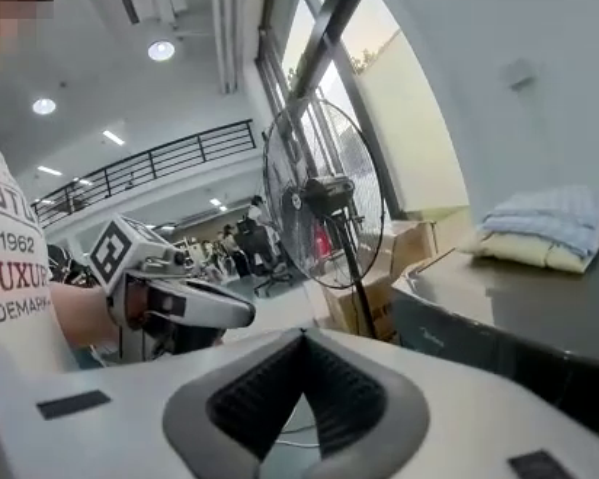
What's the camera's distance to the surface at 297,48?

About 2.22 m from the camera.

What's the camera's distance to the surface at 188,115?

About 4.16 m from the camera.

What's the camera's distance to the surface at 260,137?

About 4.24 m from the camera.

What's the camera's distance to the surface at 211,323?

About 0.20 m from the camera.

